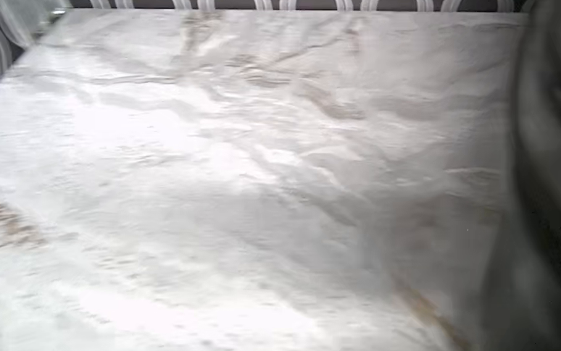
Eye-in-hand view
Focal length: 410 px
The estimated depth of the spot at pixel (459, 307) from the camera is 17 cm.
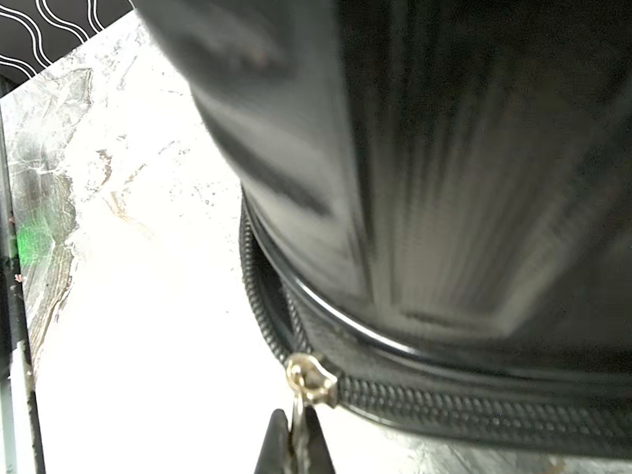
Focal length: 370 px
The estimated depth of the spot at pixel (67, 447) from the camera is 20 cm.
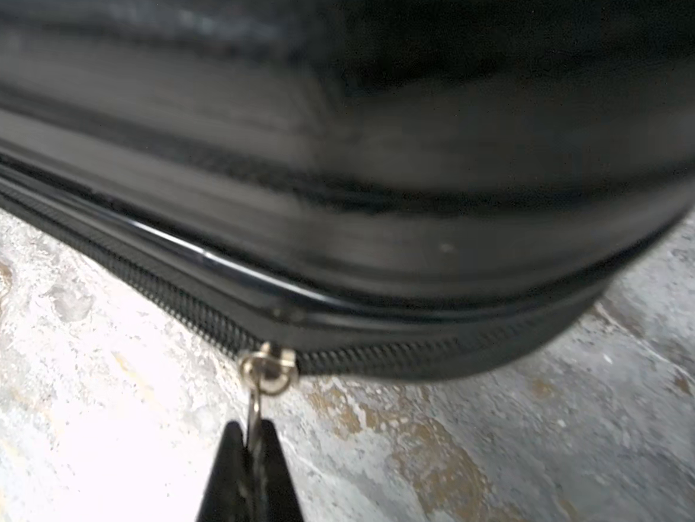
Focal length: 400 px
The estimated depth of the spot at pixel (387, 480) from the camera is 18 cm.
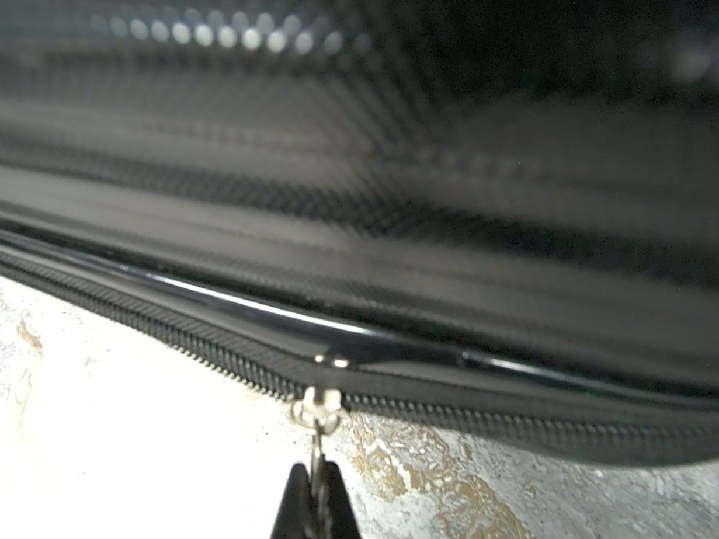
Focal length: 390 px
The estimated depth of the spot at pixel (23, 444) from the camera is 20 cm.
